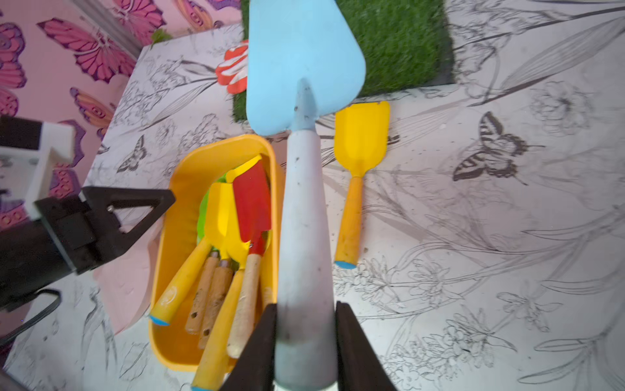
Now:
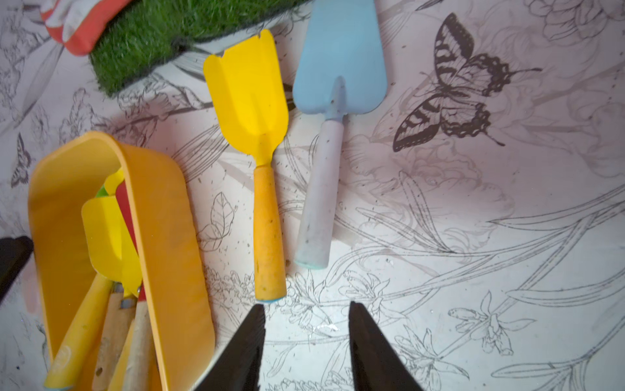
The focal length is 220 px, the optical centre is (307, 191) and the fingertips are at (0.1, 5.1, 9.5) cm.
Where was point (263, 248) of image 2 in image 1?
[350, 228]
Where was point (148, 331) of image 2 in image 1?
[256, 274]
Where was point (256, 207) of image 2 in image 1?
[348, 202]
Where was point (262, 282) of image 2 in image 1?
[345, 250]
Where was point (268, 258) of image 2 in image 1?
[352, 235]
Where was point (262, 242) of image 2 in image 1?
[350, 224]
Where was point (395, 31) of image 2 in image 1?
[453, 115]
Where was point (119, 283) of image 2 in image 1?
[216, 251]
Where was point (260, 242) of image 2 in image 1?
[348, 224]
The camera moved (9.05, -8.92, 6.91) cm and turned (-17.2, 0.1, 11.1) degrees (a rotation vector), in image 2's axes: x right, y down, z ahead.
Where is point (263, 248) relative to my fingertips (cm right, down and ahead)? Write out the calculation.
Match in image 1: (350, 228)
Lens distortion: small
Corrected for the turn = (350, 228) rotated by (17.2, -0.1, -11.1) degrees = (350, 153)
Shift in y = 153 − 248 = -95 px
Pixels from centre = 153 − 191 = -38 px
Depth = (focal length × move down − pixels from centre × move ahead) / shift = (220 × (-8.92) − (-38) × 6.91) / (-95) = (-1962.4 − (-262.58)) / (-95) = -1699.82 / (-95) = 17.9 cm
Right of the camera ≈ -3.5 cm
Down from the camera ≈ 4.3 cm
Offset = (right, down, depth) − fingertips = (-3.5, 4.3, 17.9) − (0.1, 5.1, 9.5) = (-3.6, -0.8, 8.4) cm
Is that point where the fingertips would close? no
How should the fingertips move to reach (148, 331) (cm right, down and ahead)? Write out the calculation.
Match in image 1: (256, 274)
Lens distortion: small
Corrected for the turn = (256, 274) rotated by (17.2, -0.1, -11.1) degrees = (269, 212)
Shift in x = 269 − 148 = 121 px
Pixels from centre = 269 − 307 = -38 px
Depth = (focal length × move right − pixels from centre × move ahead) / shift = (220 × 9.05 − (-38) × 6.91) / 121 = (1991 − (-262.58)) / 121 = 2253.58 / 121 = 18.6 cm
Right of the camera ≈ -13.5 cm
Down from the camera ≈ 11.0 cm
Offset = (right, down, depth) − fingertips = (-13.5, 11.0, 18.6) − (0.1, 5.1, 9.5) = (-13.6, 5.9, 9.1) cm
Is that point where the fingertips would close? no
